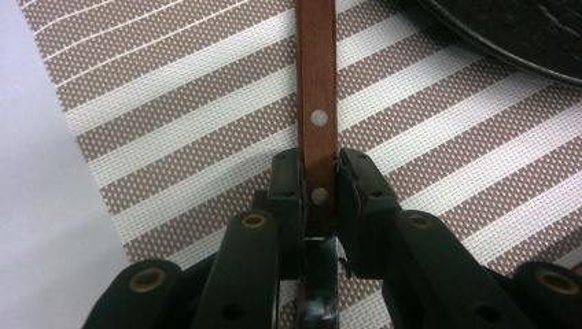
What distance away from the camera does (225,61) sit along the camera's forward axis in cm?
12.0

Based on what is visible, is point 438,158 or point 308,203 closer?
point 308,203

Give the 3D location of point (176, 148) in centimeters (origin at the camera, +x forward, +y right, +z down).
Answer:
(11.4, -4.4, -0.6)

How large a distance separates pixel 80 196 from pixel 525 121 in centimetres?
17.3

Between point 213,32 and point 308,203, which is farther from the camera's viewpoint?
point 213,32

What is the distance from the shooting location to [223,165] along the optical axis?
0.113 m

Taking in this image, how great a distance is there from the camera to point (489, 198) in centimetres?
11.1

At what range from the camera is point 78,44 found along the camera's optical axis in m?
0.120

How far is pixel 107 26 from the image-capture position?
0.122m

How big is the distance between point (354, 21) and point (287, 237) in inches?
3.79

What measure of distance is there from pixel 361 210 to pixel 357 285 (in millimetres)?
45

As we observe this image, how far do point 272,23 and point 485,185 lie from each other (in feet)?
0.346

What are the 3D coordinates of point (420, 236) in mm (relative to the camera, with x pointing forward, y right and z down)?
(63, 28, 15)

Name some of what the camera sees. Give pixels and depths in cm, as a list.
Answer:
- knife handle [316,103]: 9.7 cm

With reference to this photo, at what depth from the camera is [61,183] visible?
0.363 ft

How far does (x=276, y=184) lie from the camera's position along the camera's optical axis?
0.080m

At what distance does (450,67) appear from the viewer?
0.120m
